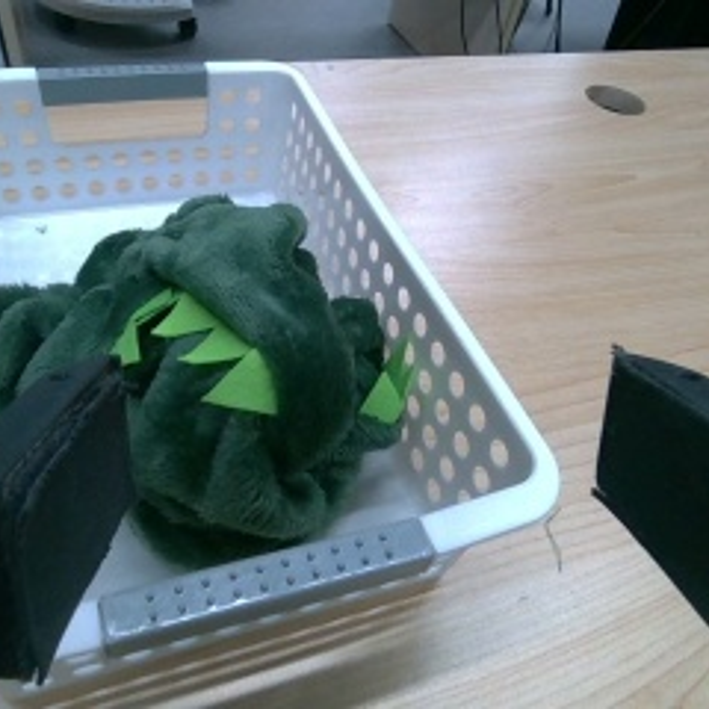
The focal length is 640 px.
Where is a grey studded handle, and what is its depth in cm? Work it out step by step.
Position in the image: (223, 598)
Edges: (104, 628), (427, 542)
Span in pixels = sqrt((427 - 104)^2 + (628 - 542)^2) = 334 px
True span: about 7.8 cm
Distance = focal length * true span / span in pixels = 640 * 7.8 / 334 = 14.9 cm
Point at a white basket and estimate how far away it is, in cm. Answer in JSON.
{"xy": [19, 199], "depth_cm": 32.6}
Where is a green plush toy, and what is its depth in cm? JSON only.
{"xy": [261, 379], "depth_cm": 16.4}
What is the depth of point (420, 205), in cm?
38.7
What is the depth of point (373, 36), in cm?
182.3
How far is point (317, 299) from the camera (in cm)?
18.1
